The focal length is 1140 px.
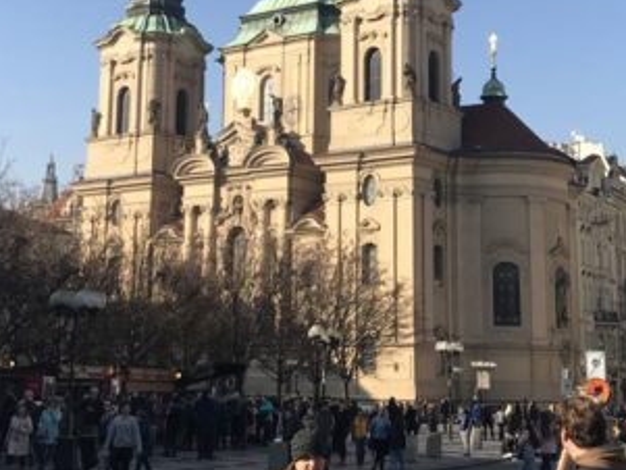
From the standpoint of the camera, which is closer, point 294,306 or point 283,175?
point 294,306

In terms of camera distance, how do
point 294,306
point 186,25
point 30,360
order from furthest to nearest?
point 186,25 > point 294,306 > point 30,360

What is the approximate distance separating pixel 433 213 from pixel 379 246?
3.72m

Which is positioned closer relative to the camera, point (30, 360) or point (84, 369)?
point (84, 369)

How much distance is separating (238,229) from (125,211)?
29.3 feet

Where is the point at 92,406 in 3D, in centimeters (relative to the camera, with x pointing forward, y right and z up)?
(2452, -476, -372)

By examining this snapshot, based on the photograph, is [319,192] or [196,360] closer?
[196,360]

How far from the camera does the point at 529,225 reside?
214ft

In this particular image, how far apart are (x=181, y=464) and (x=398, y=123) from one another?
3833cm

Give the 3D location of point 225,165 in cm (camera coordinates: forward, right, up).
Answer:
(6977, -534, 427)

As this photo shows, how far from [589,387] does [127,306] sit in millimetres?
38523

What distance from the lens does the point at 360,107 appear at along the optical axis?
215 feet

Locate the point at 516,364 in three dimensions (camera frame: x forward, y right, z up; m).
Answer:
(63.56, 10.97, -7.02)

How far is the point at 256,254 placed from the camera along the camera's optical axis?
62.4 m

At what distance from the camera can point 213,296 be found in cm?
5301

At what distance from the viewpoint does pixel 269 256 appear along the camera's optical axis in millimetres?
58312

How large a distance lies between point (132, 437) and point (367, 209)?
44612 millimetres

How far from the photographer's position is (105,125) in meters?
75.7

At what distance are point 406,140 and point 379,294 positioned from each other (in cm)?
887

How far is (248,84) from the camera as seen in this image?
74.9 m

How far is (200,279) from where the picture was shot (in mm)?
55267

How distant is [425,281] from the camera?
6274 cm

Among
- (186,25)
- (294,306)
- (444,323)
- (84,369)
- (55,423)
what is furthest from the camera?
(186,25)
